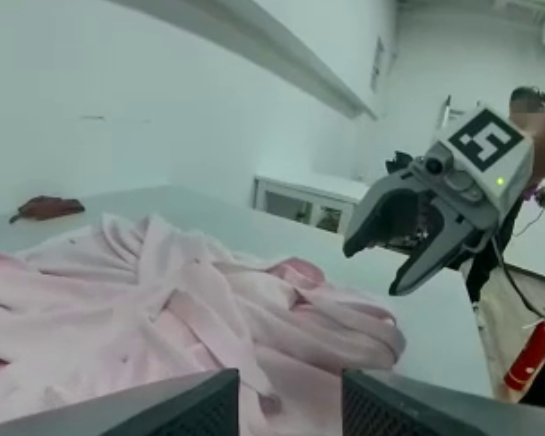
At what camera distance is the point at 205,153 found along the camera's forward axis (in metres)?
1.123

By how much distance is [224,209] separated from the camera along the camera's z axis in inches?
31.10

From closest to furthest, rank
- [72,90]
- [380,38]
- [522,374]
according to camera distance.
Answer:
1. [72,90]
2. [522,374]
3. [380,38]

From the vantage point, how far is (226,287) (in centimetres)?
28.5

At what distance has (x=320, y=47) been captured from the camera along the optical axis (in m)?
1.405

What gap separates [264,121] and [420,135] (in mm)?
2518

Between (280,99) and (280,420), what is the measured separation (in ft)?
5.130

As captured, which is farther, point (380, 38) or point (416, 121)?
point (416, 121)

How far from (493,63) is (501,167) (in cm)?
377.2

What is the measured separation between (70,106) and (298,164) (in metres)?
1.475

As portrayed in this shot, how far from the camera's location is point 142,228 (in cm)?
49.9

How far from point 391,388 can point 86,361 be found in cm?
25.3

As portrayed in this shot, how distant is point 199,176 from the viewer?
44.60 inches

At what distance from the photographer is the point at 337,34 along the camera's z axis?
156.6 cm

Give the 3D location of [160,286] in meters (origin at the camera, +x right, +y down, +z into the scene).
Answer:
(-0.142, 0.084, 0.322)

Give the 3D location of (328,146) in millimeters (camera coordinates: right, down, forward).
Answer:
(495, -643, 2346)

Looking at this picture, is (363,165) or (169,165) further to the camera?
(363,165)

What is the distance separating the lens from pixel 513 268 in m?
2.610

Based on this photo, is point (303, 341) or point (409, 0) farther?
point (409, 0)

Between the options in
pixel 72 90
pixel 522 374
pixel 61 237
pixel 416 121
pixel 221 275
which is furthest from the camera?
pixel 416 121

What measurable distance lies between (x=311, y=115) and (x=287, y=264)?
5.758 feet

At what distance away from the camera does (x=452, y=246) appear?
0.692 feet

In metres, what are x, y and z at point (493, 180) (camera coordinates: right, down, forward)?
(0.185, -0.036, 0.187)
